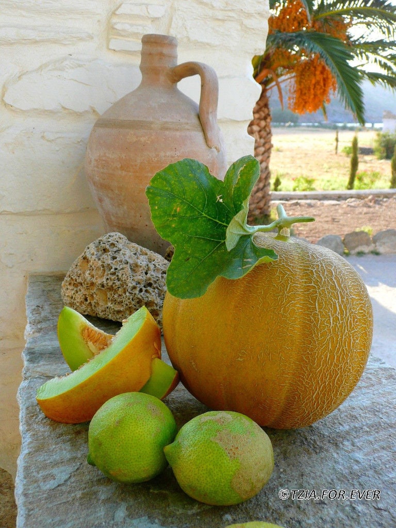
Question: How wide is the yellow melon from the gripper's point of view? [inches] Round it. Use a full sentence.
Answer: Edge to edge, the yellow melon spans 7 inches.

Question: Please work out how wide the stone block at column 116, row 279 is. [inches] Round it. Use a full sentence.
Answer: The stone block at column 116, row 279 is approximately 5 inches in width.

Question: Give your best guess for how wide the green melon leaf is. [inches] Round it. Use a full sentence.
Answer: A gripper closing on the green melon leaf needs an opening of about 4 inches.

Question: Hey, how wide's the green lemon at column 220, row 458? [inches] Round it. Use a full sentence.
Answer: To grasp the green lemon at column 220, row 458, the gripper must open about 3 inches.

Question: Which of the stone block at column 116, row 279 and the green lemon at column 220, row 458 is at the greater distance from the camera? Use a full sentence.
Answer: Of the stone block at column 116, row 279 and the green lemon at column 220, row 458, the more distant from the viewpoint is the stone block.

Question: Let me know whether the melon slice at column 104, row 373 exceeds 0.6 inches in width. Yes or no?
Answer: yes

